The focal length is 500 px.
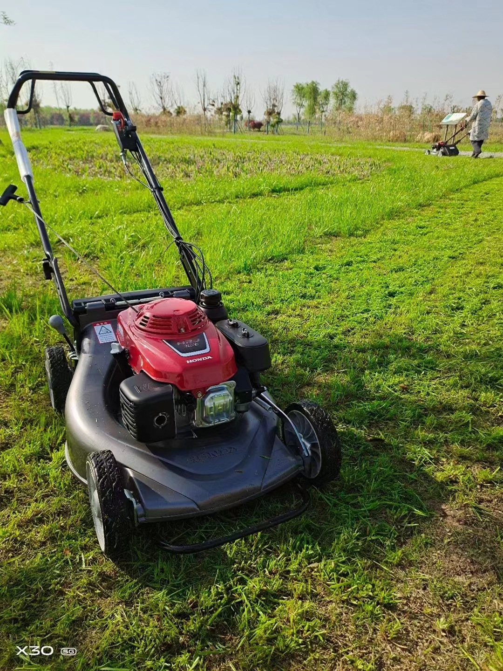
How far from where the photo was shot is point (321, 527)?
217cm

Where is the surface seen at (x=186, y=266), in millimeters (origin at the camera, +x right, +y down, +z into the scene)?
(-447, -472, 3418)

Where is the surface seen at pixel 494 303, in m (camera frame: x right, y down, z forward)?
(2.19, -0.29, 4.51)

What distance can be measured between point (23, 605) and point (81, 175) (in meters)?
11.9

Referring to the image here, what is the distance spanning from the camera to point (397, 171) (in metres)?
12.2

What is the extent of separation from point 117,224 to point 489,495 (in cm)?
598

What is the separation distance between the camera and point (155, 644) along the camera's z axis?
5.55 feet

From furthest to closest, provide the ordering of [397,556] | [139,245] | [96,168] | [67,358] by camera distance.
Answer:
[96,168] → [139,245] → [67,358] → [397,556]

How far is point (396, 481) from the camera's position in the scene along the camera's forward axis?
2.47 metres

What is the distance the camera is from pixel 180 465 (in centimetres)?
210

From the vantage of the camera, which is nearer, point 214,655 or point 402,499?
point 214,655

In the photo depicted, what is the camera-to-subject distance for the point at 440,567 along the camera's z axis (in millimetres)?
1971

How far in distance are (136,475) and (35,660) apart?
68cm

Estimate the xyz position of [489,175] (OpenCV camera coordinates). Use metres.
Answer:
(5.84, -3.92, 12.29)

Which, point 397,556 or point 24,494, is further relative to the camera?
point 24,494

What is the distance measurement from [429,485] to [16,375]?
2.67 m

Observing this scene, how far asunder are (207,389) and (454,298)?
330cm

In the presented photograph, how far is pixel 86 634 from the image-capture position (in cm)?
173

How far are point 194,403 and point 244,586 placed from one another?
76 cm

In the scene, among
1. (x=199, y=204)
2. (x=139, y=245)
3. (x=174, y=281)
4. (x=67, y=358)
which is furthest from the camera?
(x=199, y=204)

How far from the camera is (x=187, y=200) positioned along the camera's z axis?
8.85 meters

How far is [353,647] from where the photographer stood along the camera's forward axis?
1686mm

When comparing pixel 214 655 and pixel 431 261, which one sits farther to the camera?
pixel 431 261
